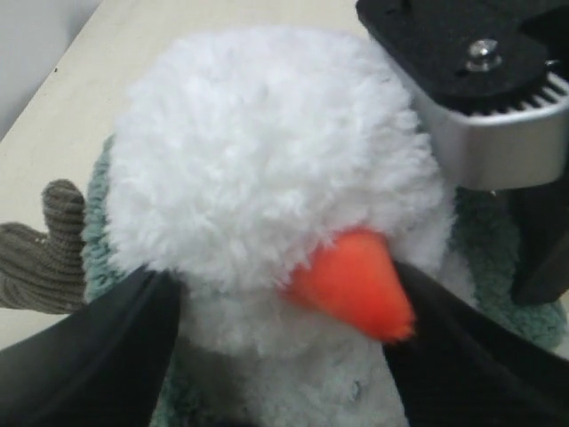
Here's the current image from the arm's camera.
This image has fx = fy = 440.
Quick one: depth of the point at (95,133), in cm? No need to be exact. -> 41 centimeters
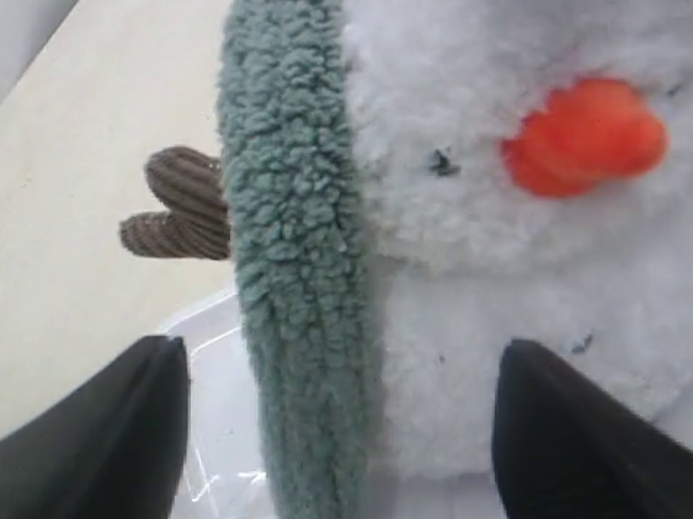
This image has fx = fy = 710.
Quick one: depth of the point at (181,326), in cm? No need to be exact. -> 32 centimeters
